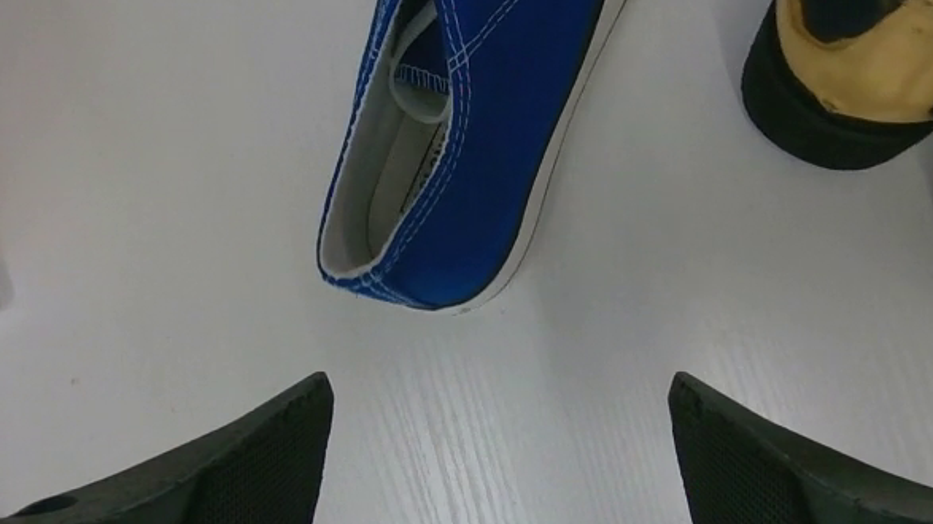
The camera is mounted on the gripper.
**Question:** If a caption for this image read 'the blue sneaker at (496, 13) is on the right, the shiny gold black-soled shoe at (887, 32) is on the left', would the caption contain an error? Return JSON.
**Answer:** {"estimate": "yes"}

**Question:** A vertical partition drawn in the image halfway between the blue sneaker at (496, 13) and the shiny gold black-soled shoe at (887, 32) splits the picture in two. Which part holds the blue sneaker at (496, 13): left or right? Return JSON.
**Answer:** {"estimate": "left"}

